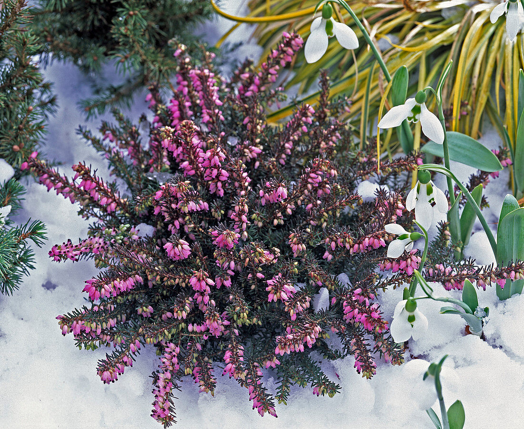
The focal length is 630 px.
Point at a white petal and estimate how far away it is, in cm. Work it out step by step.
Location: (431, 125)
Edges: (421, 105), (440, 144)
Size in the image = √((440 - 421)² + (144 - 105)²) = 43 px
True size ≈ 2.6 cm
Depth = focal length · true size / size in the image = 630 · 2.6 / 43 = 38.1 cm
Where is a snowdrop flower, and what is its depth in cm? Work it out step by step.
Location: (414, 116)
Edges: (389, 109), (441, 126)
Size in the image = √((441 - 389)² + (126 - 109)²) = 55 px
True size ≈ 3.3 cm
Depth = focal length · true size / size in the image = 630 · 3.3 / 55 = 37.8 cm
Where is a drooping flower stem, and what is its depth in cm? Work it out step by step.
Location: (446, 155)
Edges: (440, 101), (451, 205)
Size in the image = √((451 - 440)² + (205 - 101)²) = 105 px
True size ≈ 7.2 cm
Depth = focal length · true size / size in the image = 630 · 7.2 / 105 = 43.2 cm
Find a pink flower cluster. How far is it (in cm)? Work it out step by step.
Location: (166, 384)
Edges: (160, 422), (171, 343)
Size in the image = √((171 - 160)² + (422 - 343)²) = 80 px
True size ≈ 5.2 cm
Depth = focal length · true size / size in the image = 630 · 5.2 / 80 = 41.0 cm
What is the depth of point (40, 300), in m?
0.488
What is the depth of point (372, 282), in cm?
42.7
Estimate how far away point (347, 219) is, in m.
0.484
